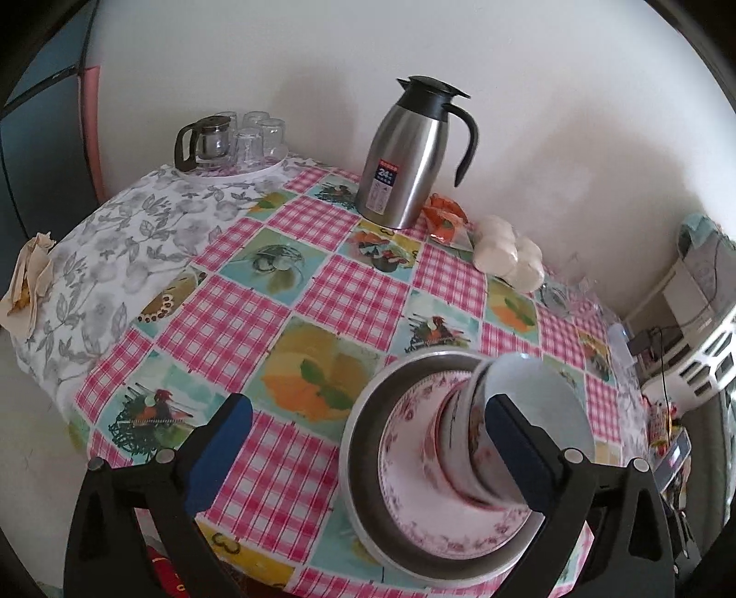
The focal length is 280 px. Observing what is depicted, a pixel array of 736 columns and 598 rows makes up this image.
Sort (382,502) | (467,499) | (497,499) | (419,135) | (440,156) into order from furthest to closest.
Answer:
(440,156)
(419,135)
(382,502)
(467,499)
(497,499)

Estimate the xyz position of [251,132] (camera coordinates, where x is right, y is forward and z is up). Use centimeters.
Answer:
(-22.7, 43.6, 36.2)

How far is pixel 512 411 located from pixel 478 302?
0.36 meters

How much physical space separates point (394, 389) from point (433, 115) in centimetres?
39.1

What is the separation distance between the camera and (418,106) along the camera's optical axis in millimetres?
335

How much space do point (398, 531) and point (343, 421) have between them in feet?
0.41

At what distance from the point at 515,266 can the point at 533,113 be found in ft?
1.13

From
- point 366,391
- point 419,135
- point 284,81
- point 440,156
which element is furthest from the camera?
point 284,81

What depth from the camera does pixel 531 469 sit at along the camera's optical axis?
0.07 m

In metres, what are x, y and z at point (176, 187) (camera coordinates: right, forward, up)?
(-0.377, 0.425, 0.255)

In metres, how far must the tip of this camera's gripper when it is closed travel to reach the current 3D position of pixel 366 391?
0.10

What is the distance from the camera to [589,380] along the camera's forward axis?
15.41 inches

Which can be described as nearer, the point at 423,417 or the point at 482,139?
the point at 423,417

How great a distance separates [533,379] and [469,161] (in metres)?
0.35

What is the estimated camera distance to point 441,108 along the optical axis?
335mm

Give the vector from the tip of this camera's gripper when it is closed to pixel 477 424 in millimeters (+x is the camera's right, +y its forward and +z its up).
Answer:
(63, 14, -27)

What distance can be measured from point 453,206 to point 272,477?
0.55m

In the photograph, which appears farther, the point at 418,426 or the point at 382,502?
the point at 418,426

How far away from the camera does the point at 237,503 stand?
7.33 inches

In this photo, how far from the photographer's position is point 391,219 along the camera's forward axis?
476 millimetres

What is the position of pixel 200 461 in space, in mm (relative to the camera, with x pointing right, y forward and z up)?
(-48, 64, -42)

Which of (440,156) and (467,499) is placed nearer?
(467,499)

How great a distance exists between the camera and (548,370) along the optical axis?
181mm

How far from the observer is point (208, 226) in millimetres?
379

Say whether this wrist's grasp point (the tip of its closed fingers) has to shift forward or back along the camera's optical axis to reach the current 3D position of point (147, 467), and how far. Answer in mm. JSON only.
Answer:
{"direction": "back", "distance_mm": 76}

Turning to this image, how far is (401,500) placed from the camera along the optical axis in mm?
194

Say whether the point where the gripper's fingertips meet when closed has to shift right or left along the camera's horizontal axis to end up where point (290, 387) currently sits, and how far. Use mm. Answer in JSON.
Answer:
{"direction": "left", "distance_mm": 77}
